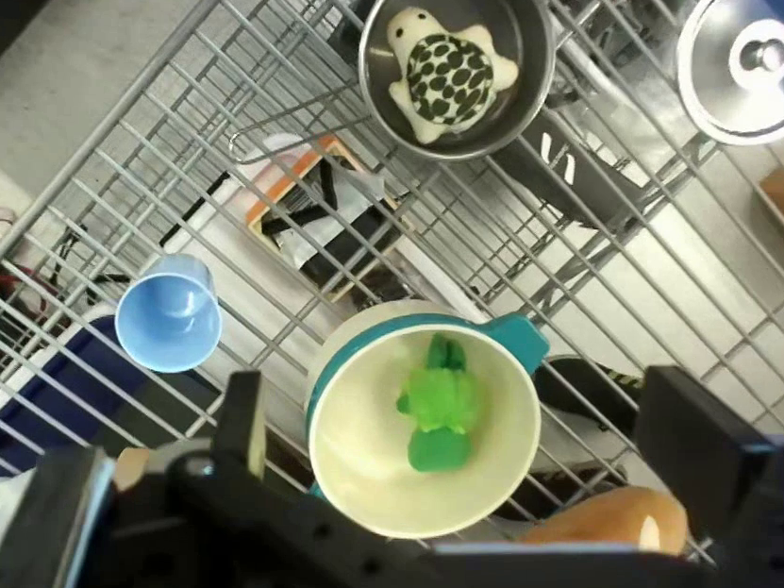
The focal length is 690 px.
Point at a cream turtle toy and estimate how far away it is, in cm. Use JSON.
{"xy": [454, 67], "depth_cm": 33.2}
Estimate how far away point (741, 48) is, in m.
0.37
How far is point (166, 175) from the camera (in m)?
1.01
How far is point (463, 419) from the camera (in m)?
0.38
